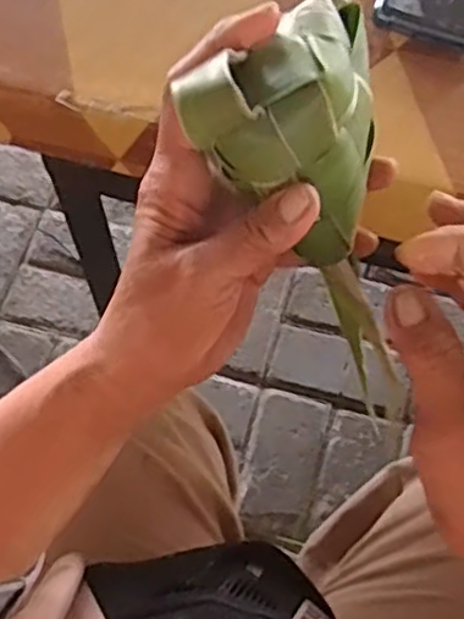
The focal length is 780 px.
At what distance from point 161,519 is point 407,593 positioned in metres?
0.180

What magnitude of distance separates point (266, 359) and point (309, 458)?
167mm

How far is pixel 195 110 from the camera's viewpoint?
0.230 metres

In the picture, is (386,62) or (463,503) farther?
(386,62)

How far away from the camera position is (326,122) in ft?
0.873

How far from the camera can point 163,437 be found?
0.579 meters

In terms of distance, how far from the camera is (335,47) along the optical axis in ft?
0.914

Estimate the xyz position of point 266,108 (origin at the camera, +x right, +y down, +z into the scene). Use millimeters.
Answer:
(12, -68, 262)

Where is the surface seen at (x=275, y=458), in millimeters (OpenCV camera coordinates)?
(62, 214, 1116)

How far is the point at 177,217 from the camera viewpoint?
29.1cm

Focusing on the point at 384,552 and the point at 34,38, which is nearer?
the point at 34,38

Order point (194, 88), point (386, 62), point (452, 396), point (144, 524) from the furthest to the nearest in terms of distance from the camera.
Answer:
1. point (144, 524)
2. point (386, 62)
3. point (452, 396)
4. point (194, 88)

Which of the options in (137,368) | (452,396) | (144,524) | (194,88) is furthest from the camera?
(144,524)

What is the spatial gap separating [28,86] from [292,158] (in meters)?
0.280

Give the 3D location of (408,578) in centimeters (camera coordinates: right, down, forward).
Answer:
(12.4, 18.9, 54.8)

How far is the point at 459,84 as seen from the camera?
1.626ft

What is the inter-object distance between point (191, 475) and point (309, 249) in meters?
0.321

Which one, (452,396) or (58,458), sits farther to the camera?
(58,458)

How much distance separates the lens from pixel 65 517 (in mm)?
349

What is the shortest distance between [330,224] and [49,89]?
0.269m

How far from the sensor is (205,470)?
60.3 cm

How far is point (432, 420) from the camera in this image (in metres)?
0.266

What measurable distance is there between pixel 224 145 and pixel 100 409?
11.3 cm
